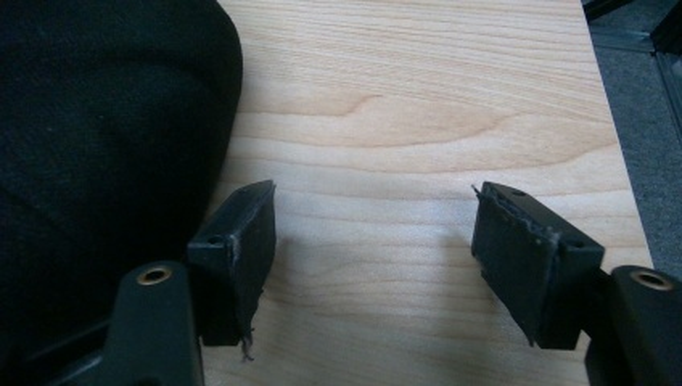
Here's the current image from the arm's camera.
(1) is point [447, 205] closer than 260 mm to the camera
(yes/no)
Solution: Yes
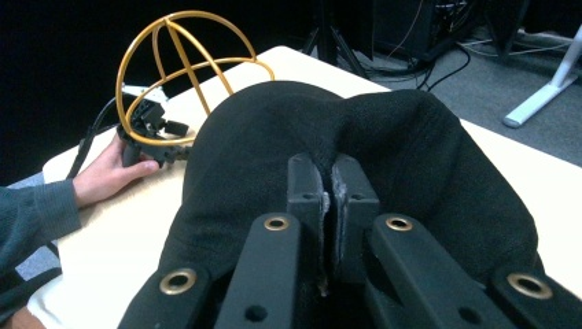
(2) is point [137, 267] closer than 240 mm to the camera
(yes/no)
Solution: No
